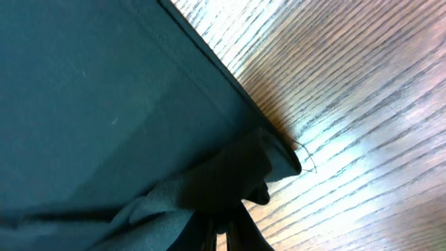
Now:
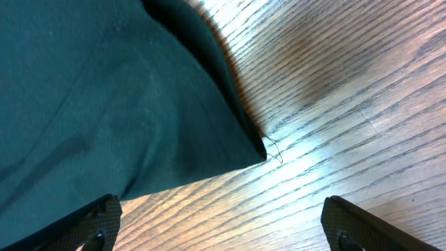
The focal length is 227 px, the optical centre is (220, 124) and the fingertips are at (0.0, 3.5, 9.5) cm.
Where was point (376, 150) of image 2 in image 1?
[414, 143]
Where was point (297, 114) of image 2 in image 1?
[321, 116]
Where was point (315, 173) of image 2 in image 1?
[349, 173]
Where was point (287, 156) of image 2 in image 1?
[317, 159]
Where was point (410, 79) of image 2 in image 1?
[441, 65]
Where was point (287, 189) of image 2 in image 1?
[321, 192]
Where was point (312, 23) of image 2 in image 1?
[323, 24]
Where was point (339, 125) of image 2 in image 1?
[367, 122]
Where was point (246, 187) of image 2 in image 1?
[278, 194]
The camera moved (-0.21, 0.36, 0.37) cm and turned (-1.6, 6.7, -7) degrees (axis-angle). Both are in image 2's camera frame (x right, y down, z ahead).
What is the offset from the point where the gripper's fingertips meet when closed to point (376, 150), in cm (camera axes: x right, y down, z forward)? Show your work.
Match in image 1: (414, 143)
Lens distortion: small
With the camera's turn undone = (414, 143) rotated by (1.6, -6.7, 7) degrees = (369, 155)
Shift in x = 369 - 376 = -7 px, too small to triangulate
Estimated depth ≈ 13.2 cm
Right of the camera = (x - centre x) * depth / focal length = (376 - 220) * 13.2 / 227 = 9.1 cm
Down from the camera = (y - centre y) * depth / focal length = (150 - 124) * 13.2 / 227 = 1.5 cm
From the fingertips = (right, down, depth) - fingertips = (9.1, 1.5, 13.2) - (0.0, 3.5, 9.5) = (9.1, -2.0, 3.7) cm
Between the fingers? no
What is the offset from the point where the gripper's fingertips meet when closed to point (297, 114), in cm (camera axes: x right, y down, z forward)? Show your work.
Match in image 1: (321, 116)
Lens distortion: small
With the camera's turn undone = (321, 116) rotated by (1.6, -6.7, 7) degrees = (291, 120)
Shift in x = 291 - 297 = -6 px, too small to triangulate
Estimated depth ≈ 13.3 cm
Right of the camera = (x - centre x) * depth / focal length = (297 - 220) * 13.3 / 227 = 4.5 cm
Down from the camera = (y - centre y) * depth / focal length = (114 - 124) * 13.3 / 227 = -0.6 cm
From the fingertips = (right, down, depth) - fingertips = (4.5, -0.6, 13.3) - (0.0, 3.5, 9.5) = (4.5, -4.1, 3.8) cm
Between the fingers? no
